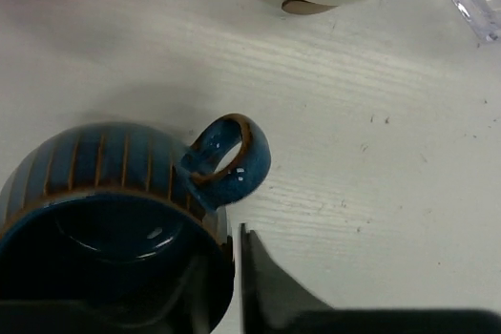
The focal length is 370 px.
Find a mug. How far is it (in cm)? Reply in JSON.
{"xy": [125, 230], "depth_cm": 16.9}
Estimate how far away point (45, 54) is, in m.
0.154
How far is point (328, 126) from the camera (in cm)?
17.9
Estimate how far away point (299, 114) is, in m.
0.176
